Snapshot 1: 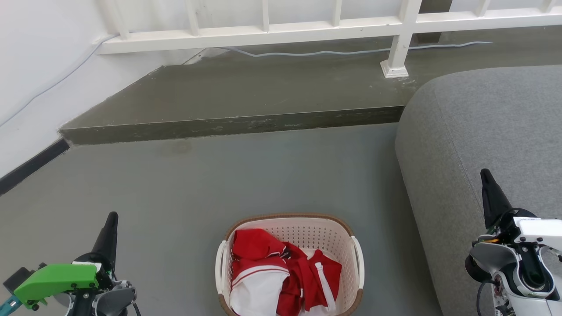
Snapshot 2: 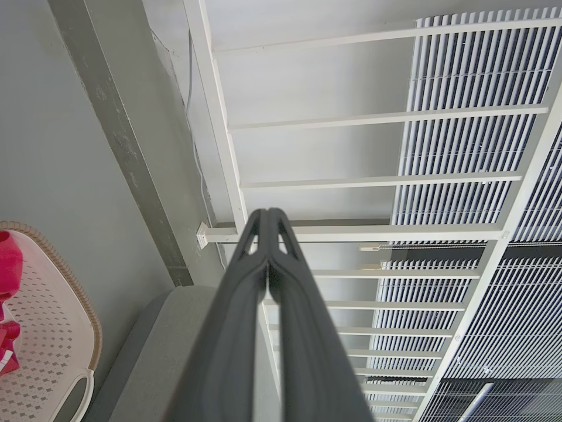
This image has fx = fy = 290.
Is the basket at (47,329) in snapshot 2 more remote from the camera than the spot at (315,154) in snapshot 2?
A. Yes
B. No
B.
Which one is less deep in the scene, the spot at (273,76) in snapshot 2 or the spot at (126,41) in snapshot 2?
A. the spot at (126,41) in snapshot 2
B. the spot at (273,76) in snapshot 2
A.
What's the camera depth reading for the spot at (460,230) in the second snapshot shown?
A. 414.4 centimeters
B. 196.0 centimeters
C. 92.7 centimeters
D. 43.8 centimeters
C.
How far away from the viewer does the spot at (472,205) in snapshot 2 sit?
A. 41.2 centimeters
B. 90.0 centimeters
B.
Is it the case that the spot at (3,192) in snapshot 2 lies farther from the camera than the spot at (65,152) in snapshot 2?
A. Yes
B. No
B.
